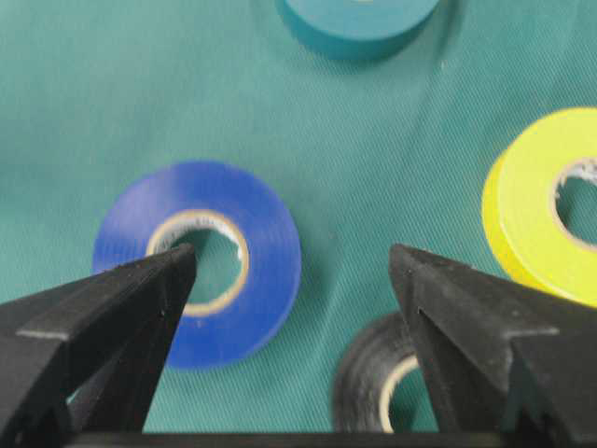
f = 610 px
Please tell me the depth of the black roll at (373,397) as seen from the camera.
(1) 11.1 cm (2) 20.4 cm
(2) 20.4 cm
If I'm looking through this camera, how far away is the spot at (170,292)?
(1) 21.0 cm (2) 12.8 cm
(2) 12.8 cm
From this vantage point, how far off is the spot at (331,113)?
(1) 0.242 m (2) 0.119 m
(1) 0.242 m
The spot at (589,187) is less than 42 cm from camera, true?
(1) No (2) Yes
(2) Yes
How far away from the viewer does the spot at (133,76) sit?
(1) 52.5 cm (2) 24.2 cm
(2) 24.2 cm
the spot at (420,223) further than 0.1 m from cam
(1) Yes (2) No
(1) Yes
